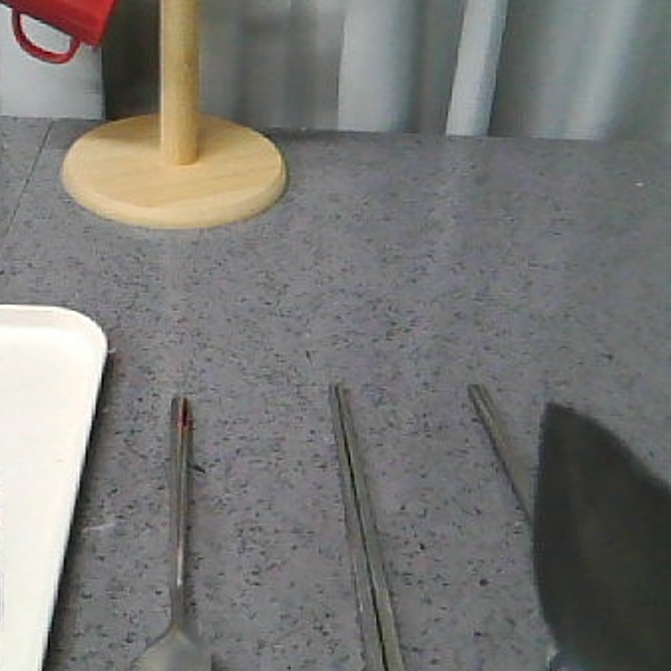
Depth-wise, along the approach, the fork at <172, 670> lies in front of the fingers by 170 mm.
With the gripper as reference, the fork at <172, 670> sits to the left.
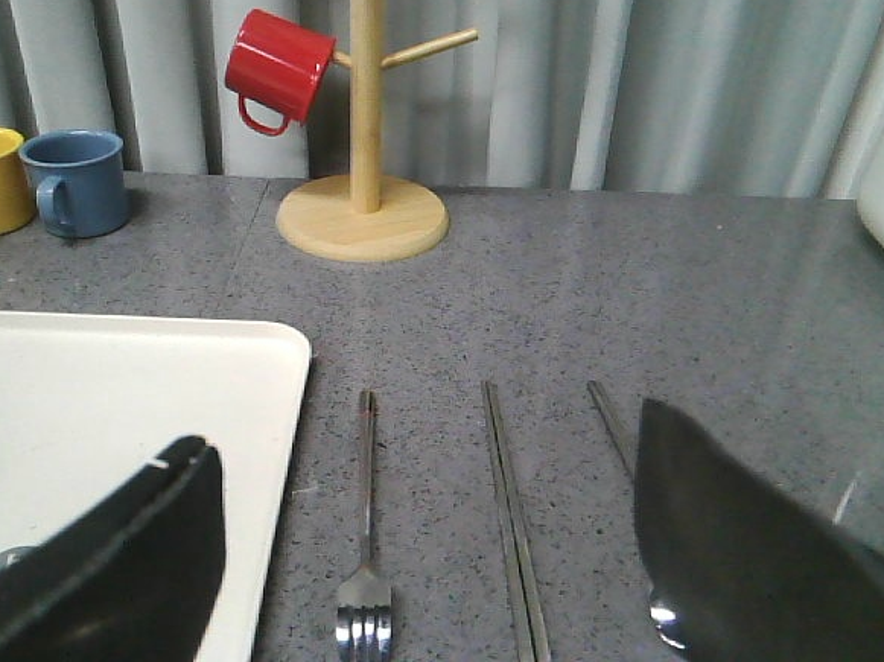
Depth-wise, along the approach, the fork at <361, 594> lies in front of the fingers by 175 mm.
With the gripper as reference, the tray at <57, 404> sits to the left.
